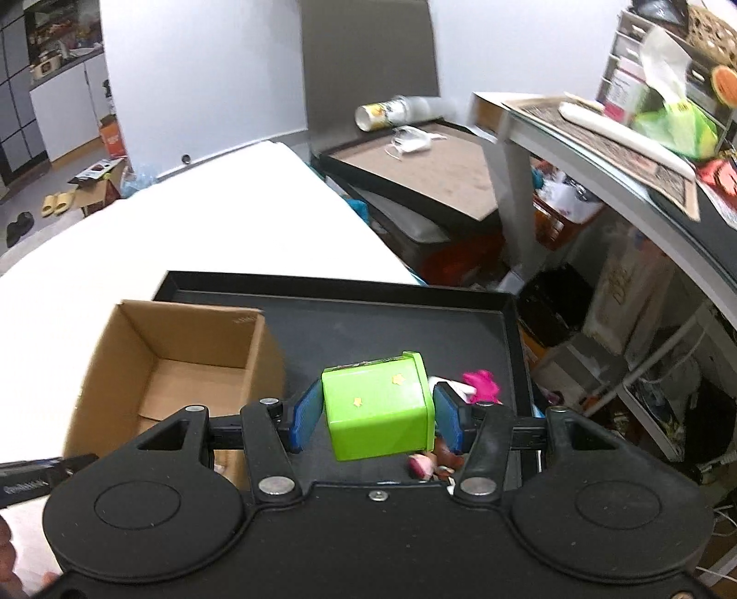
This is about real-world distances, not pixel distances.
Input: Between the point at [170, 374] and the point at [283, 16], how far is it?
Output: The point at [283, 16] and the point at [170, 374] are 1522 mm apart.
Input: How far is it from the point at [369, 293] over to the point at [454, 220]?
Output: Straight-line distance, the point at [369, 293] to the point at [454, 220]: 199 mm.
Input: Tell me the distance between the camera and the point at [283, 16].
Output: The point at [283, 16] lies at roughly 1045 mm from the camera.
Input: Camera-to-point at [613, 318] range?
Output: From the viewpoint of this photo, the point at [613, 318] is 497 mm away.
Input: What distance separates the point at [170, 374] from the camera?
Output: The image puts the point at [170, 374] at a depth of 294 mm.
